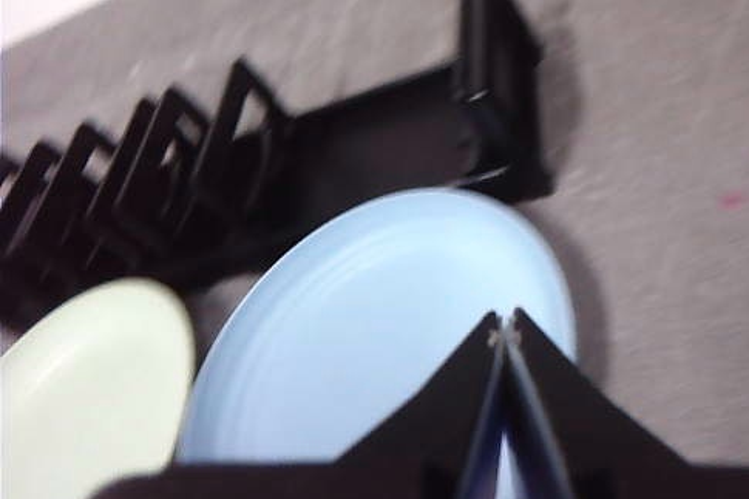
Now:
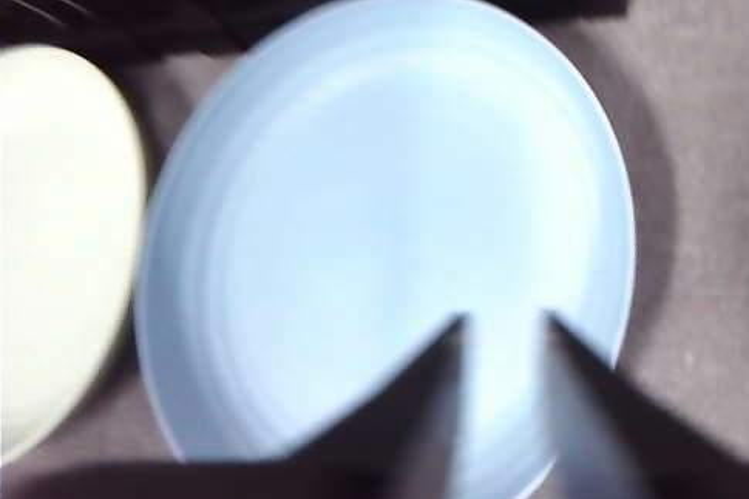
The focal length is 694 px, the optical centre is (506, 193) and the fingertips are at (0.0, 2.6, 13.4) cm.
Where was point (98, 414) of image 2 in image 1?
out of view
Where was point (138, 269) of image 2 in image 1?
[181, 432]
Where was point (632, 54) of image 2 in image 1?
[561, 216]
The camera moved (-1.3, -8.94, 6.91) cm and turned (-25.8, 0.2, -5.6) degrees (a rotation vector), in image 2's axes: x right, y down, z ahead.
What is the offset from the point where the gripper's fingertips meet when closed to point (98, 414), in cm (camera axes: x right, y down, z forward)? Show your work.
In image 1: out of view, so can't triangulate
Depth by eye ≈ 31.2 cm
Right of the camera = (x − centre x) × depth ÷ focal length = (98 − 506) × 31.2 ÷ 694 = -18.3 cm
Down from the camera = (y − centre y) × depth ÷ focal length = (414 − 193) × 31.2 ÷ 694 = 9.9 cm
Offset = (right, down, depth) − fingertips = (-18.3, 9.9, 31.2) − (0.0, 2.6, 13.4) = (-18.3, 7.3, 17.8) cm
Between the fingers? no
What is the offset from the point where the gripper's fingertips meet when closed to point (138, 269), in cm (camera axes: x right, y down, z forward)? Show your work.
In image 1: (181, 432)
Lens distortion: small
With the camera's turn undone = (181, 432) rotated by (25.8, -0.2, 5.6) degrees = (185, 79)
Shift in y = 79 − 269 = -190 px
Pixels from centre = 79 − 193 = -114 px
Depth = (focal length × move down − pixels from centre × move ahead) ÷ shift = (694 × (-8.94) − (-114) × 6.91) ÷ (-190) = (-6204.36 − (-787.74)) ÷ (-190) = -5416.62 ÷ (-190) = 28.5 cm
Right of the camera = (x − centre x) × depth ÷ focal length = (138 − 506) × 28.5 ÷ 694 = -15.1 cm
Down from the camera = (y − centre y) × depth ÷ focal length = (269 − 193) × 28.5 ÷ 694 = 3.1 cm
Offset = (right, down, depth) − fingertips = (-15.1, 3.1, 28.5) − (0.0, 2.6, 13.4) = (-15.1, 0.5, 15.1) cm
Between the fingers? no
